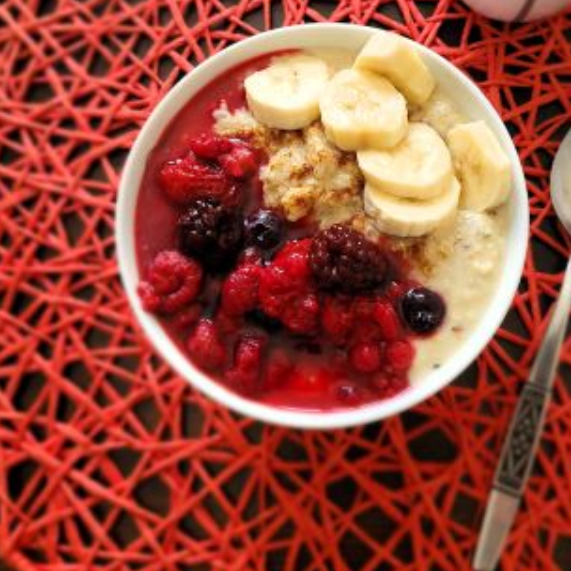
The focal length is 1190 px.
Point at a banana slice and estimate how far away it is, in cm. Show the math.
Pixel: (410, 164)
Edge pixels: (363, 171), (449, 158)
Size in the image = sqrt((449 - 363)^2 + (171 - 158)^2) = 87 px
Actual size: about 3.1 cm
Distance = focal length * actual size / size in the image = 1190 * 3.1 / 87 = 42.4 cm
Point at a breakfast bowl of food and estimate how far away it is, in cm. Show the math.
Pixel: (320, 224)
Edge pixels: (132, 307), (511, 145)
Size in the image = sqrt((511 - 132)^2 + (307 - 145)^2) = 412 px
Actual size: about 14.8 cm
Distance = focal length * actual size / size in the image = 1190 * 14.8 / 412 = 42.7 cm
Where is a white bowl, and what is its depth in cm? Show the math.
Pixel: (316, 40)
Edge pixels: (154, 111), (485, 344)
Size in the image = sqrt((485 - 154)^2 + (344 - 111)^2) = 405 px
Actual size: about 14.5 cm
Distance = focal length * actual size / size in the image = 1190 * 14.5 / 405 = 42.6 cm
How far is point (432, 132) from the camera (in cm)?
43.6
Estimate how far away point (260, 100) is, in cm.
43.1
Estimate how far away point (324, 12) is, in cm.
49.1
